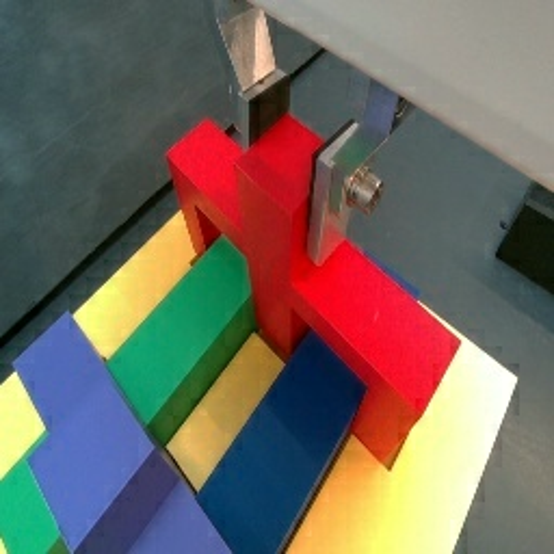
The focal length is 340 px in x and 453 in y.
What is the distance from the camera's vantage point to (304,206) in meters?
0.12

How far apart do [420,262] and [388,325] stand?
182mm

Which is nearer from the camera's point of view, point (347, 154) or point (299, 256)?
point (347, 154)

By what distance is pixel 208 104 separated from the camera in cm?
36.2

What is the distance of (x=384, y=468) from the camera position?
172mm

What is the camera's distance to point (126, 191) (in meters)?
0.32

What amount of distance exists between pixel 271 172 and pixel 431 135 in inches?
12.26

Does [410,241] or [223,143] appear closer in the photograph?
[223,143]

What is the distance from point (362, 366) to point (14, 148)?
30.2 cm

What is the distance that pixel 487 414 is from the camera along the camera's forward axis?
0.592 ft

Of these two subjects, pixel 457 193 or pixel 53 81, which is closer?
pixel 53 81

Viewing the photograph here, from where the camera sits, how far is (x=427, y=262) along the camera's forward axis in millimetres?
293

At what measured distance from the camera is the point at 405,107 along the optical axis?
0.309 ft

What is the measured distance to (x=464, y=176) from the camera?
33.8 centimetres

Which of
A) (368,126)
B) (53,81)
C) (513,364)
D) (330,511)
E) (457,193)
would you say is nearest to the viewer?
(368,126)

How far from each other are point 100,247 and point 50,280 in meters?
0.05

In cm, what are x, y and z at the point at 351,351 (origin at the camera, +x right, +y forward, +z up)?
(3.2, 13.4, -2.1)

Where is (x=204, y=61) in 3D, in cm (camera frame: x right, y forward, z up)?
(-7.0, 35.8, 17.4)

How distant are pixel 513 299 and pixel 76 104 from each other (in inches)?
15.42

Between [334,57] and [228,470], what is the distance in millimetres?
424

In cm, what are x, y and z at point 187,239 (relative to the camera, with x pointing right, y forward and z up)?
(-6.0, 24.6, 2.2)

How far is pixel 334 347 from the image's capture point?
0.472ft

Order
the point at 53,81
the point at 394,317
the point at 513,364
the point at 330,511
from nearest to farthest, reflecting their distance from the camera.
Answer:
the point at 394,317 < the point at 330,511 < the point at 513,364 < the point at 53,81
